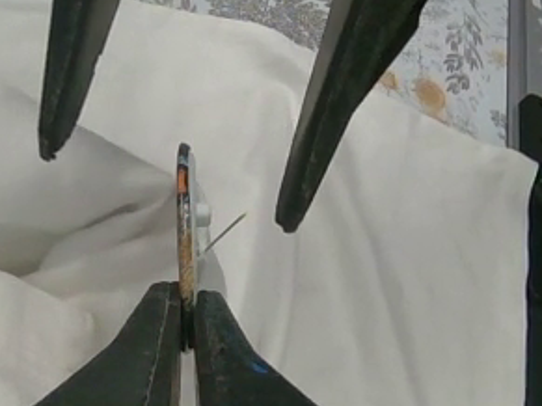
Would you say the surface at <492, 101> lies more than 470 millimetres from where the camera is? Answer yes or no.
Yes.
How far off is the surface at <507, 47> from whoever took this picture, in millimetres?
I'd say 660 millimetres.
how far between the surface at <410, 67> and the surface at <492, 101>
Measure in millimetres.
Around 77 millimetres.
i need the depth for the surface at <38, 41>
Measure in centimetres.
It's roughly 38.3 centimetres from the lens.
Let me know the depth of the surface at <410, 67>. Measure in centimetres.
Maybe 58.5 centimetres.
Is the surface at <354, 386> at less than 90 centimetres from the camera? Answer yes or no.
Yes.
